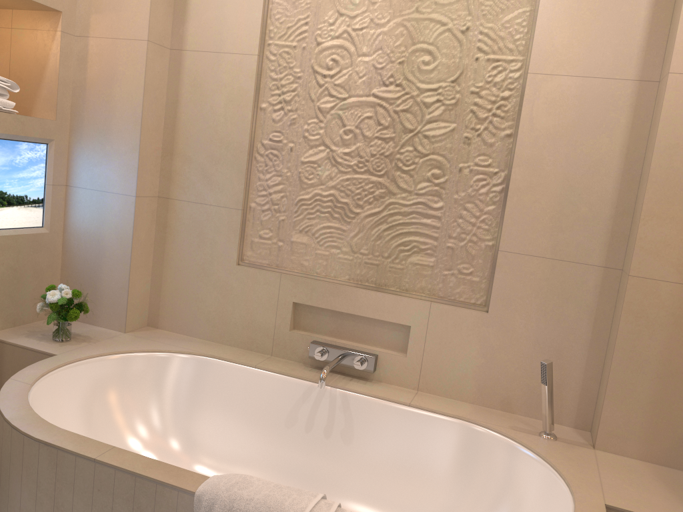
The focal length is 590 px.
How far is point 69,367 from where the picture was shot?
2.17 metres

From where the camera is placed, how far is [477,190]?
7.26 ft

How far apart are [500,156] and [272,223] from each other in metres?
0.96

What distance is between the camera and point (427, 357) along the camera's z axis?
2.31 m

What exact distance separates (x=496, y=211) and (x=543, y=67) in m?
0.53

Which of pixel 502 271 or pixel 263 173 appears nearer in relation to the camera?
pixel 502 271

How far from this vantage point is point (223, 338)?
8.54ft

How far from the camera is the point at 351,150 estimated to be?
2.36 meters

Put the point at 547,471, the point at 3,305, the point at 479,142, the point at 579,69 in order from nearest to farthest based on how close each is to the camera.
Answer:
the point at 547,471
the point at 579,69
the point at 479,142
the point at 3,305

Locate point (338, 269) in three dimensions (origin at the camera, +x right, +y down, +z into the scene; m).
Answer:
(-0.01, 0.05, 2.42)

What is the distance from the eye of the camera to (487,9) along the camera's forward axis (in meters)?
2.14

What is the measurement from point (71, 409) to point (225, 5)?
170 cm

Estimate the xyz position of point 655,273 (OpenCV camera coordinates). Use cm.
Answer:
(100, 5, 189)

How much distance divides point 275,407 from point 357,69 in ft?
4.48

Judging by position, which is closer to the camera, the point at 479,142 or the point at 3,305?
the point at 479,142

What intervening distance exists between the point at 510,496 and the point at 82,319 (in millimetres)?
1928

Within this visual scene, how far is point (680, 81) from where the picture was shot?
182 centimetres

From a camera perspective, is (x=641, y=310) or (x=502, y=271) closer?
(x=641, y=310)

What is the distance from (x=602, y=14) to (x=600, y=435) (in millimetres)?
1422

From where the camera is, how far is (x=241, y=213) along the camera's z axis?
99.1 inches

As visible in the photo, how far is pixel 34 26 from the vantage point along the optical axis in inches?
98.4

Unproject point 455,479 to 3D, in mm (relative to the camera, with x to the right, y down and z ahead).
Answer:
(402, 783, 2077)

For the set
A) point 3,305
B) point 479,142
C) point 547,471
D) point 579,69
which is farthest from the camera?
point 3,305
